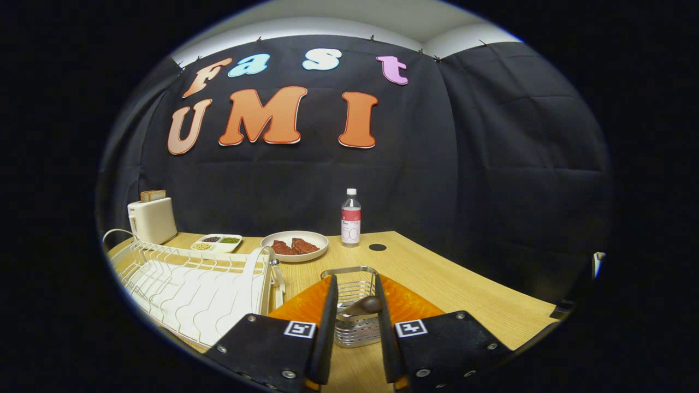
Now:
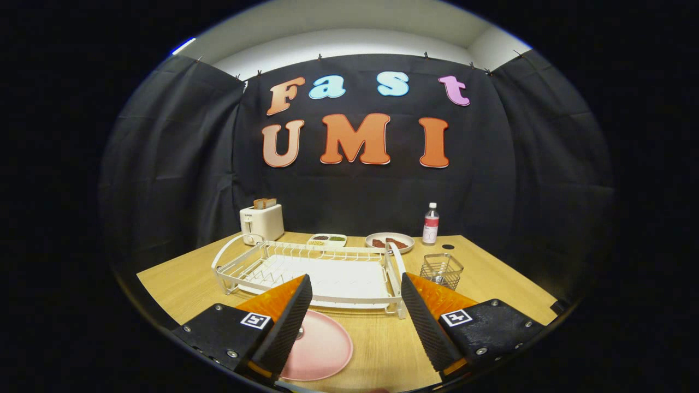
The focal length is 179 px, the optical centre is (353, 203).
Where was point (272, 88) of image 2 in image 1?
[198, 71]
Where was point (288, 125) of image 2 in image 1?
[196, 106]
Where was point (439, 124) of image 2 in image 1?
[367, 99]
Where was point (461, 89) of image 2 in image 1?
[400, 68]
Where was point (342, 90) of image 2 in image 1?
[263, 67]
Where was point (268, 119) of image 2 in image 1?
[182, 102]
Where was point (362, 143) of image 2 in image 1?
[269, 120]
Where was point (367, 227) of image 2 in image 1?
[272, 225]
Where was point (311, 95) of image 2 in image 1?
[230, 73]
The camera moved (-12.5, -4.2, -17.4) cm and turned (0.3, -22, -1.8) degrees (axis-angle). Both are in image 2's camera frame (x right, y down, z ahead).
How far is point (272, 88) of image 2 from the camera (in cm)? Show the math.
Match in image 1: (198, 71)
Lens distortion: too large to triangulate
Estimated depth ~ 86.1 cm
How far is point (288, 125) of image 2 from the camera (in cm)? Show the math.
Match in image 1: (196, 106)
Lens distortion: too large to triangulate
Estimated depth ~ 87.1 cm
